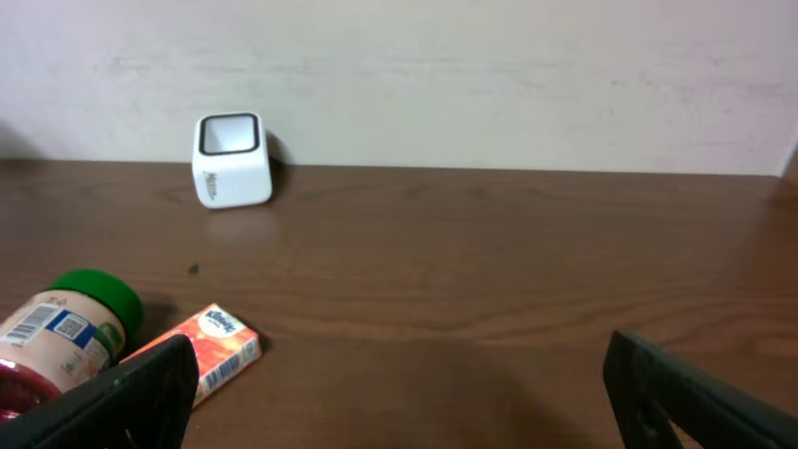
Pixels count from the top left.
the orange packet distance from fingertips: 22.2 cm
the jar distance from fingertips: 24.9 cm
